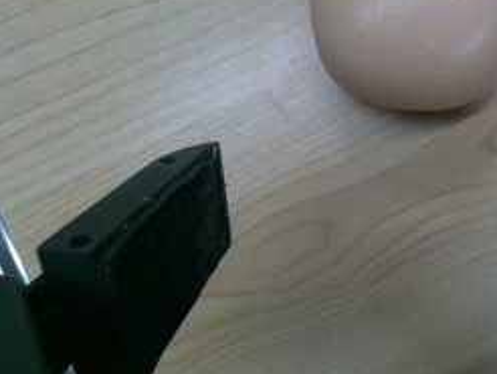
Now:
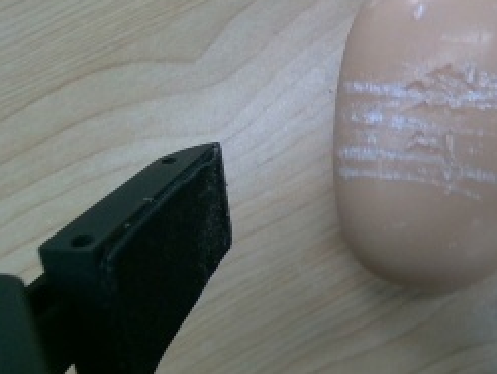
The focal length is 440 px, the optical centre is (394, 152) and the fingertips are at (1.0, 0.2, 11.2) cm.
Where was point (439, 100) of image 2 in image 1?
out of view
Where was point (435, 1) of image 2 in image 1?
out of view
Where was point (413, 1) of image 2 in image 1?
out of view
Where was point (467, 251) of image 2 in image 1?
[450, 52]
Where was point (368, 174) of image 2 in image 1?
out of view
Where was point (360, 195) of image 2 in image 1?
out of view
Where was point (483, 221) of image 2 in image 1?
[469, 19]
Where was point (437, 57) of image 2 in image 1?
out of view
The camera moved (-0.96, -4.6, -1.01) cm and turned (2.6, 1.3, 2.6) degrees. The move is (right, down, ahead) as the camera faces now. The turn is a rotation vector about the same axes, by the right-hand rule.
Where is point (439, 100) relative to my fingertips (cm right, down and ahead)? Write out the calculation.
Same point in image 1: out of view, so can't triangulate
Depth ≈ 11.7 cm
Right of the camera = (x - centre x) · depth / focal length = (439 - 394) · 11.7 / 440 = 1.2 cm
Down from the camera = (y - centre y) · depth / focal length = (100 - 152) · 11.7 / 440 = -1.4 cm
Offset = (right, down, depth) - fingertips = (1.2, -1.4, 11.7) - (1.0, 0.2, 11.2) = (0.2, -1.6, 0.5) cm
Between the fingers? maybe
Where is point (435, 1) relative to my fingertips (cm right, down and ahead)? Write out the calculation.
Same point in image 1: out of view, so can't triangulate
Depth ≈ 12.2 cm
Right of the camera = (x - centre x) · depth / focal length = (435 - 394) · 12.2 / 440 = 1.1 cm
Down from the camera = (y - centre y) · depth / focal length = (1 - 152) · 12.2 / 440 = -4.2 cm
Offset = (right, down, depth) - fingertips = (1.1, -4.2, 12.2) - (1.0, 0.2, 11.2) = (0.1, -4.4, 1.0) cm
Between the fingers? no
